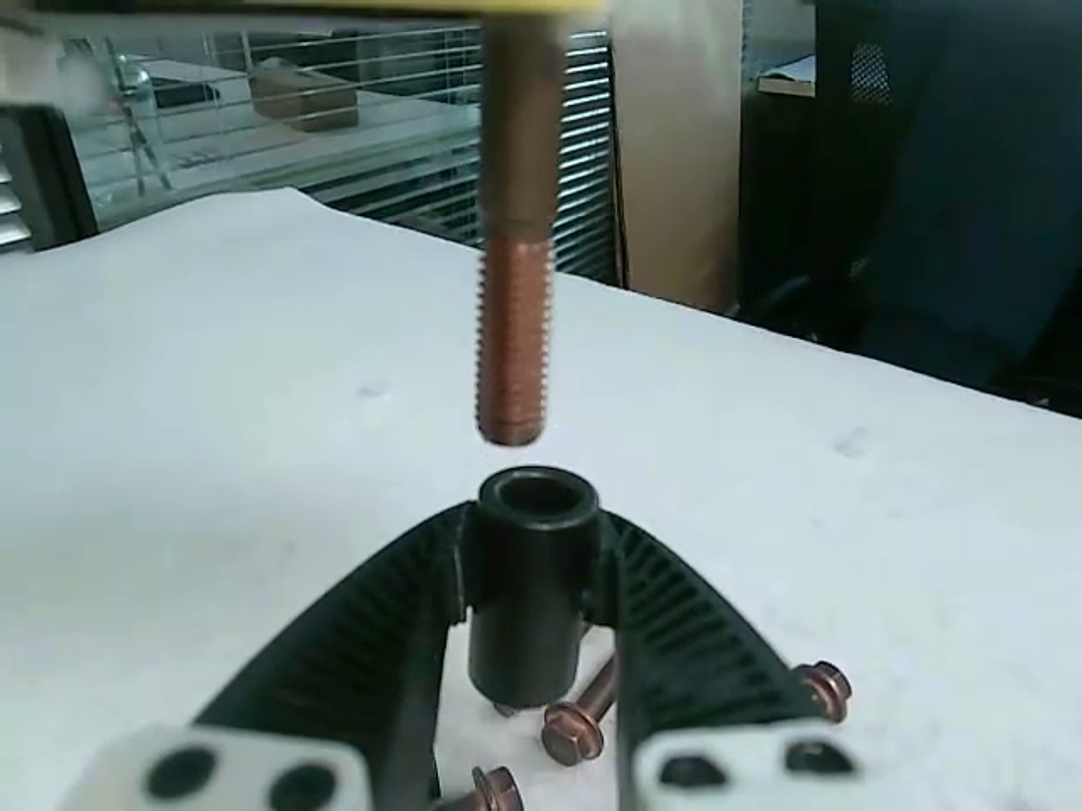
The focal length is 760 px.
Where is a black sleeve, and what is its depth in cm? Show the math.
Location: (535, 585)
Edges: (477, 575), (588, 602)
Apparent size = √((588 - 477)² + (602 - 575)²) = 114 px
True size ≈ 1.9 cm
Distance = focal length × true size / apparent size = 760 × 1.9 / 114 = 12.7 cm
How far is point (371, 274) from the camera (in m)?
0.598
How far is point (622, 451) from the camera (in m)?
0.396
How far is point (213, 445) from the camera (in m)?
0.395
